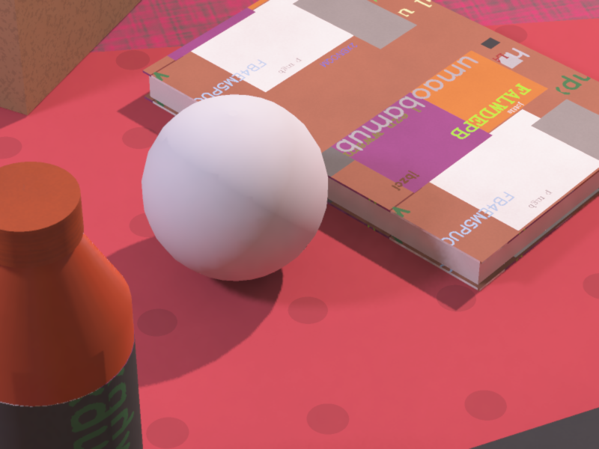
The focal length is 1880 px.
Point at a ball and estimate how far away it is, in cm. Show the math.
Location: (234, 187)
Edge pixels: (169, 121), (300, 253)
Span in the image = √((300 - 169)² + (253 - 121)²) = 186 px
True span ≈ 6.5 cm
Depth = focal length · true span / span in the image = 1880 · 6.5 / 186 = 65.7 cm
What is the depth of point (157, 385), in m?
0.643
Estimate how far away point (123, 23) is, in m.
0.811
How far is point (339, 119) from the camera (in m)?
0.735
